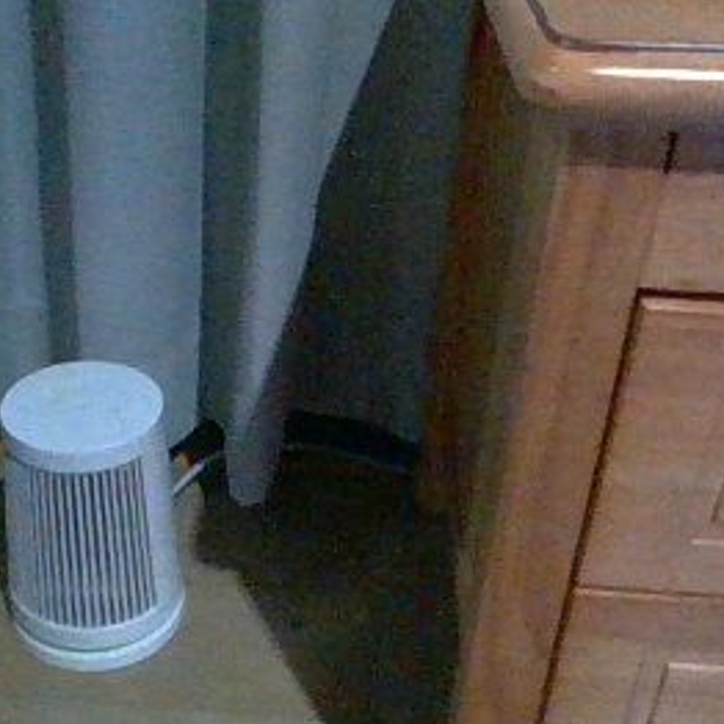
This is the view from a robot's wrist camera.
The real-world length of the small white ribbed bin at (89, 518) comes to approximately 219 millimetres.
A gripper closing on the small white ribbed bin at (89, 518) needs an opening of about 114 millimetres.
